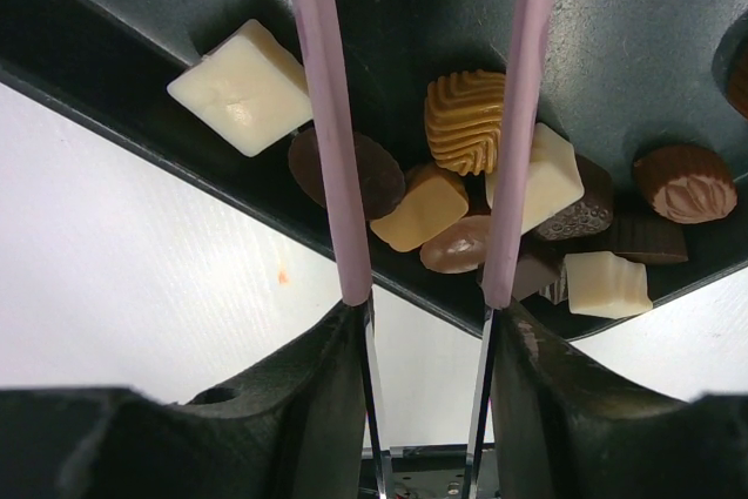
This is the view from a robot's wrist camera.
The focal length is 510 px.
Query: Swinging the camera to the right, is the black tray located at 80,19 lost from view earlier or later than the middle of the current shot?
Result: earlier
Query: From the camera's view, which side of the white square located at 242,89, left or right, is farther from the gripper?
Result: left
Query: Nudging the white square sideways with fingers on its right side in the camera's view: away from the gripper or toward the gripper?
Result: away from the gripper
